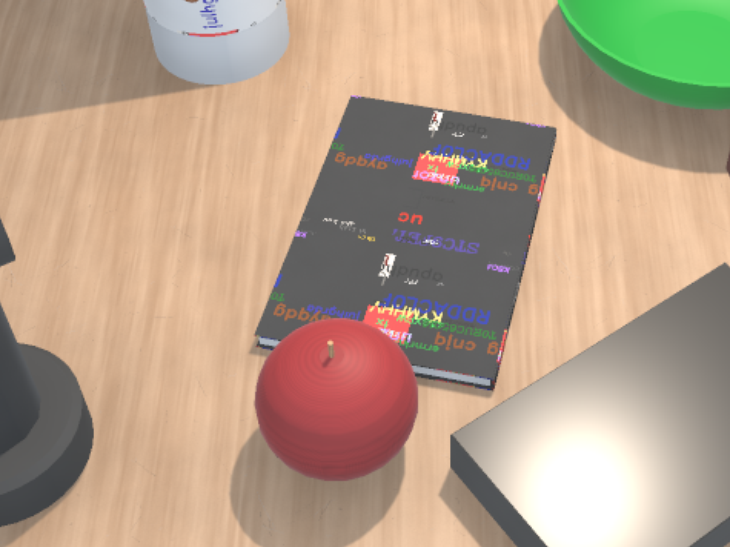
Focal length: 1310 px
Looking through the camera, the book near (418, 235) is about 74.4 centimetres away.
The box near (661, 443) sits 62.6 centimetres from the camera.
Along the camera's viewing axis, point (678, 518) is 60.0 centimetres out.
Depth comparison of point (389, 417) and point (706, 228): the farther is point (706, 228).
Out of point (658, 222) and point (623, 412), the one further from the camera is point (658, 222).
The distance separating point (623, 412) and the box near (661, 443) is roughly 2.5 centimetres.
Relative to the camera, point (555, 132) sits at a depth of 79.1 centimetres.
